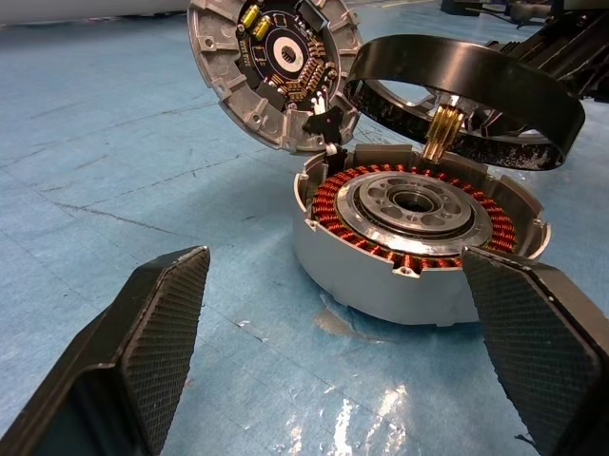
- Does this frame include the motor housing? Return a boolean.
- True
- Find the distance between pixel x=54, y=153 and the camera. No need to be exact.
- About 8in.
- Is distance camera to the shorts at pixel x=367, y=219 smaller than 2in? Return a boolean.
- I can't find the shorts in this picture.
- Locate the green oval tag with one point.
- I don't see a green oval tag.
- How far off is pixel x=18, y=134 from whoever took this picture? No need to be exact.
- About 9in.
